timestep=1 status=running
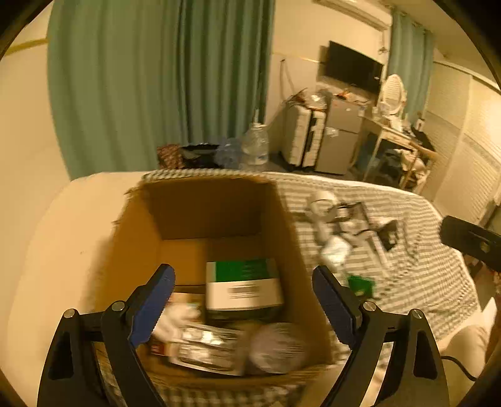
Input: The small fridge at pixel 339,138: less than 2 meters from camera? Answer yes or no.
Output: yes
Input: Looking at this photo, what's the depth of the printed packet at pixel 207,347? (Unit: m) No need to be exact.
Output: 0.2 meters
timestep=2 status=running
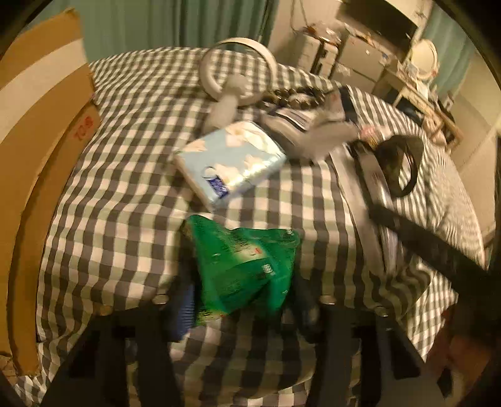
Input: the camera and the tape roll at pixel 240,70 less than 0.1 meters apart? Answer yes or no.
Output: no
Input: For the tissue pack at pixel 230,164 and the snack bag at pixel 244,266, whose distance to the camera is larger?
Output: the tissue pack
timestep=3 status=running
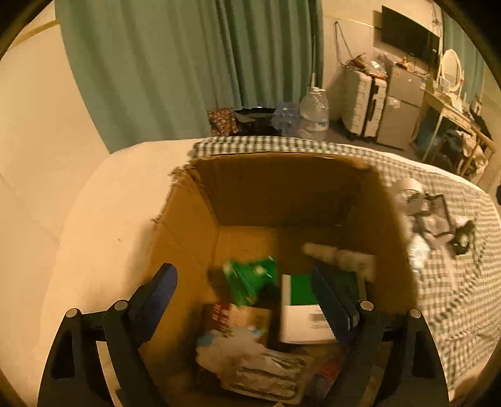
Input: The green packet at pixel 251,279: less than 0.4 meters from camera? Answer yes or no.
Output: yes
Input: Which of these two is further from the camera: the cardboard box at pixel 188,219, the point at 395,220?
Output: the cardboard box at pixel 188,219
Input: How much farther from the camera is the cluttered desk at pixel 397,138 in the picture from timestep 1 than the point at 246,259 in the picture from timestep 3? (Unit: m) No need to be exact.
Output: 1.1 meters
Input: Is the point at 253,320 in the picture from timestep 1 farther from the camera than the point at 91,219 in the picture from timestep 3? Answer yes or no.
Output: no
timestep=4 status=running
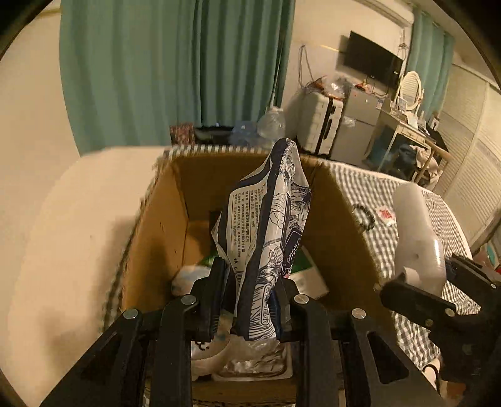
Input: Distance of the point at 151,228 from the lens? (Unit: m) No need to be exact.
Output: 0.2 meters
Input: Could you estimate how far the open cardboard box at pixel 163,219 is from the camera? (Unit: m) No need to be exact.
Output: 0.2 meters
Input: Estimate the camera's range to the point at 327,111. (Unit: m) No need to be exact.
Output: 1.4 meters
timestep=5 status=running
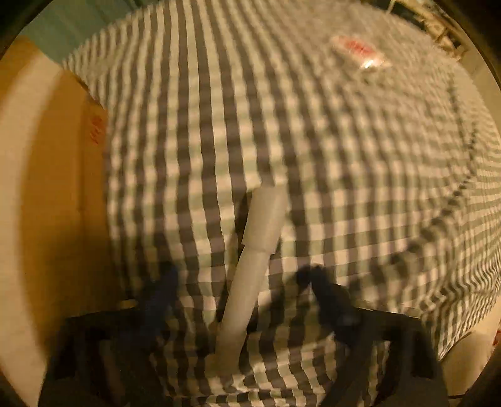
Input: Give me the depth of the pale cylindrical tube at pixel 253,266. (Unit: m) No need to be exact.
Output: 0.1 meters
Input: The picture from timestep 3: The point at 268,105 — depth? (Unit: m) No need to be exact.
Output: 1.8 meters
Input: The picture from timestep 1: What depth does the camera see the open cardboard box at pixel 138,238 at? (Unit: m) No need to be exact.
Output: 0.3 meters
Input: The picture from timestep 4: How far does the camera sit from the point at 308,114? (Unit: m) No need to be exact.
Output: 1.5 meters
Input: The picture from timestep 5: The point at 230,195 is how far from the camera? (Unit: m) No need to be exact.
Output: 0.1 meters
